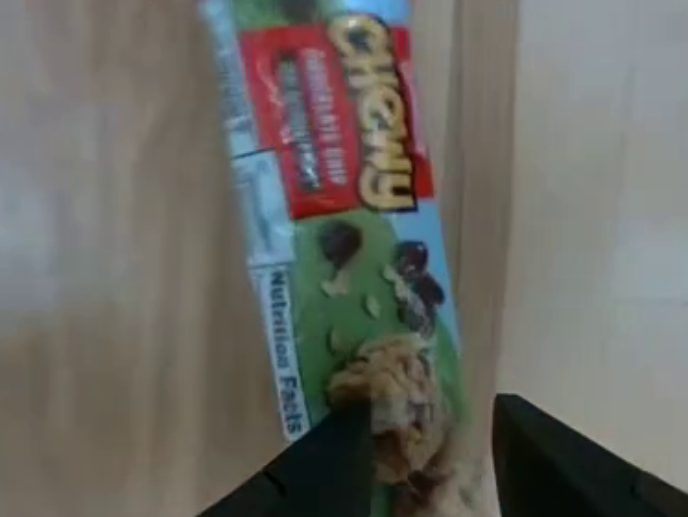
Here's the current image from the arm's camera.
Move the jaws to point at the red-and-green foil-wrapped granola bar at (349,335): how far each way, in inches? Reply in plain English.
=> Approximately 0.6 inches to the left and 0.7 inches up.
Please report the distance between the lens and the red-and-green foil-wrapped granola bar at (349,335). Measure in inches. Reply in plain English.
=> The depth is 4.1 inches.
